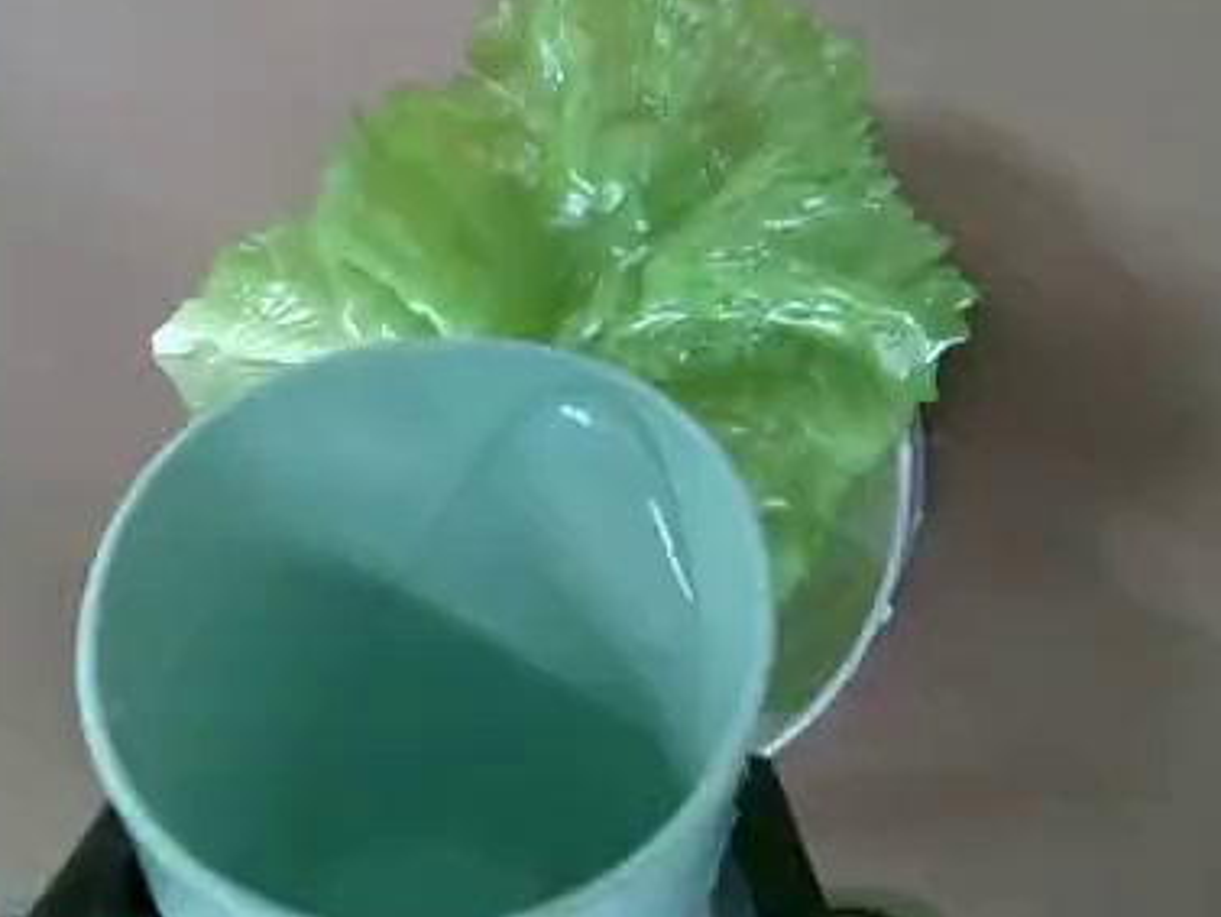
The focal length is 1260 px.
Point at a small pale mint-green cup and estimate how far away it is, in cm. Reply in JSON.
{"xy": [429, 617], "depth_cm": 15.6}
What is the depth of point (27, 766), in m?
0.396
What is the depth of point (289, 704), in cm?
15.3
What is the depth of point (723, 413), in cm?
20.8
